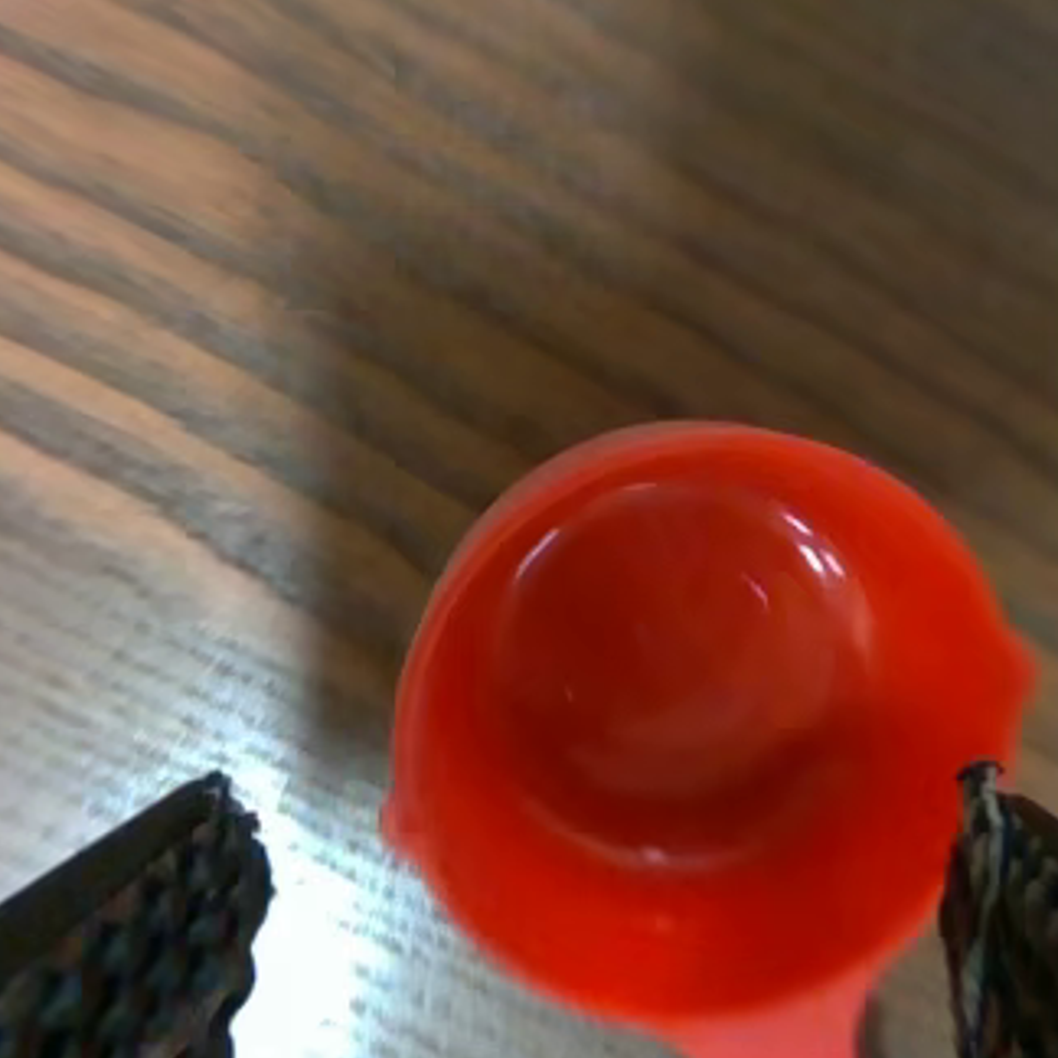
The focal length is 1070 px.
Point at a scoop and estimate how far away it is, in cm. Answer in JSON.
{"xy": [716, 677], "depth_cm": 13.2}
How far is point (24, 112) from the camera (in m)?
0.128
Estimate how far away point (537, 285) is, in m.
0.134
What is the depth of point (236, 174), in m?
0.131
